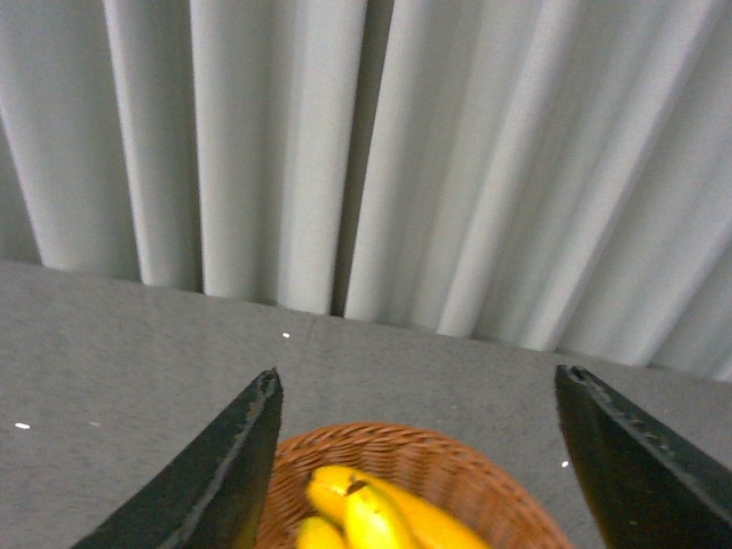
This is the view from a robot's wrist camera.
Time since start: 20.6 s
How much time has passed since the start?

20.6 s

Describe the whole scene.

A brown woven basket holding yellow bananas sits on a dark grey surface, between two dark gripper fingers. Behind it hang pale grey curtains in long vertical folds.

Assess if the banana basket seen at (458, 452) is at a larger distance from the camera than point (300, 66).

Nope

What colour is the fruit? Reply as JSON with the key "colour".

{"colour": "yellow"}

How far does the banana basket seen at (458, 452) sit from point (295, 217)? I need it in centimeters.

29.7cm

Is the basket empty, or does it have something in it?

It has something in it

